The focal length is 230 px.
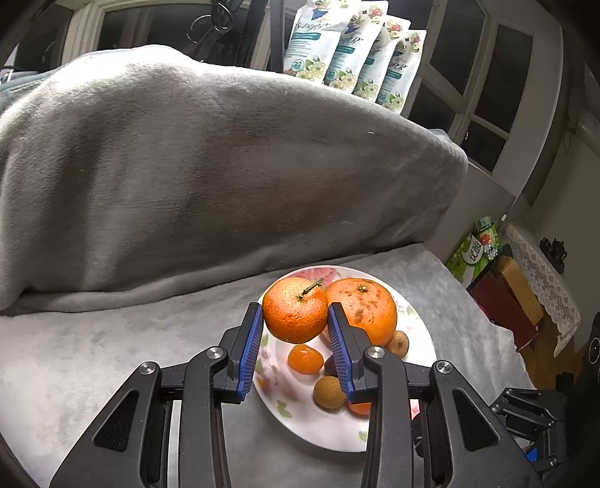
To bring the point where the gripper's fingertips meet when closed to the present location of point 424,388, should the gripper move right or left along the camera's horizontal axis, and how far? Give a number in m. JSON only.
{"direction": "right", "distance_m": 0.047}

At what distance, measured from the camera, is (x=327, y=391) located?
0.15m

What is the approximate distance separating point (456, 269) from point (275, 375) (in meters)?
0.72

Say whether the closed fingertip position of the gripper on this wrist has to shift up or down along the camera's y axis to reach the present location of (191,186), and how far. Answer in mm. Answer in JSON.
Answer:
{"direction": "up", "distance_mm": 78}

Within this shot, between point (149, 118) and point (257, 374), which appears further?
point (257, 374)

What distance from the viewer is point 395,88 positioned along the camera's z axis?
13.42 inches

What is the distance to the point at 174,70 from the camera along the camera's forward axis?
0.308ft

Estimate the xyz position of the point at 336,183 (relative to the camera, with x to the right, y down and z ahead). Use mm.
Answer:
(39, -63, 211)

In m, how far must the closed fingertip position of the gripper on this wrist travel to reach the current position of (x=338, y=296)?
0.06

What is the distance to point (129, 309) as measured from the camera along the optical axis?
0.17 m

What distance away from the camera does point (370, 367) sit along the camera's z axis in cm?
7.3

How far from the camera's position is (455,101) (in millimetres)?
1112

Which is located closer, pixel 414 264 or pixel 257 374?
pixel 257 374

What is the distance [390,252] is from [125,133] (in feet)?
1.17

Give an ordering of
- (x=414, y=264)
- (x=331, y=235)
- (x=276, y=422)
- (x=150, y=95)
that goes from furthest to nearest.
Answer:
(x=414, y=264) → (x=331, y=235) → (x=276, y=422) → (x=150, y=95)

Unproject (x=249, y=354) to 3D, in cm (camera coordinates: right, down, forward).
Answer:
(-1.8, 4.2, 8.4)

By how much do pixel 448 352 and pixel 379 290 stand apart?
0.15 m

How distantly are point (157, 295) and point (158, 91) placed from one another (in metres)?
0.18

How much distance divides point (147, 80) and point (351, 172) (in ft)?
0.62

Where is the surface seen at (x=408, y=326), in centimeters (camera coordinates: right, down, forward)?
(11.7, 8.0, 21.0)

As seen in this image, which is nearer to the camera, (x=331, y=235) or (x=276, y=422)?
(x=276, y=422)

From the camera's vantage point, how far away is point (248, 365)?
79 millimetres

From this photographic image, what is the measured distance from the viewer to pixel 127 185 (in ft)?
0.40

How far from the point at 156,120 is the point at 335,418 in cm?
23.7

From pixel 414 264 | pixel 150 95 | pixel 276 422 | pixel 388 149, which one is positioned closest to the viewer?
pixel 150 95

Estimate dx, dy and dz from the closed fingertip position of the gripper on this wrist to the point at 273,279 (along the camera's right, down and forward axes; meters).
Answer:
(-0.023, -0.003, 0.116)

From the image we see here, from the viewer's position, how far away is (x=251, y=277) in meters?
0.24
